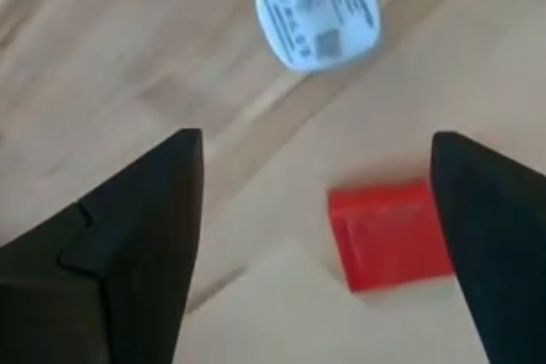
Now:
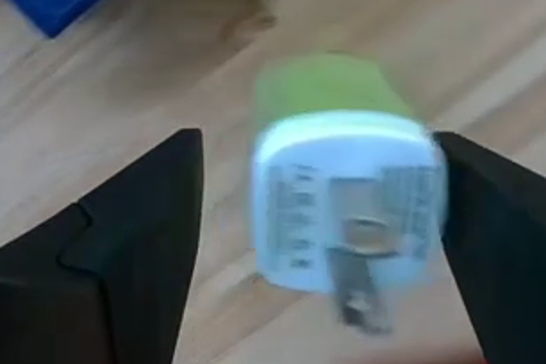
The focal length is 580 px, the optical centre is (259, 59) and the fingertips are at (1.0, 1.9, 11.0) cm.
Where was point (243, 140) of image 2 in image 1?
[251, 2]
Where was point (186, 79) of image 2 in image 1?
out of view
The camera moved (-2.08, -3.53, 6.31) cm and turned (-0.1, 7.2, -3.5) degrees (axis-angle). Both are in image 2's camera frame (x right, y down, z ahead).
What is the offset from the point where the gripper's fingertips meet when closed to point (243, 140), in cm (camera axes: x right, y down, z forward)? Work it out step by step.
In image 1: (251, 2)
Lens distortion: small
Without the rotation = (251, 2) rotated by (0.1, -7.2, 3.5) degrees = (181, -2)
Shift in y = -2 - 140 = -142 px
Pixels from centre = -2 - 59 = -61 px
Depth = (focal length * move down - pixels from centre * move ahead) / shift = (580 * (-3.53) - (-61) * 6.31) / (-142) = (-2047.4 - (-384.91)) / (-142) = -1662.49 / (-142) = 11.7 cm
Right of the camera = (x - centre x) * depth / focal length = (243 - 259) * 11.7 / 580 = -0.3 cm
Down from the camera = (y - centre y) * depth / focal length = (140 - 59) * 11.7 / 580 = 1.6 cm
From the fingertips = (right, down, depth) - fingertips = (-0.3, 1.6, 11.7) - (1.0, 1.9, 11.0) = (-1.3, -0.3, 0.7) cm
Would closing now pinch that exact spot? maybe
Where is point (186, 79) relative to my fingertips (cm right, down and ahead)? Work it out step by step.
In image 1: out of view, so can't triangulate
Estimated depth ~ 11.5 cm
Right of the camera = (x - centre x) * depth / focal length = (186 - 259) * 11.5 / 580 = -1.4 cm
Down from the camera = (y - centre y) * depth / focal length = (79 - 59) * 11.5 / 580 = 0.4 cm
From the fingertips = (right, down, depth) - fingertips = (-1.4, 0.4, 11.5) - (1.0, 1.9, 11.0) = (-2.4, -1.5, 0.5) cm
Would closing now pinch that exact spot? maybe
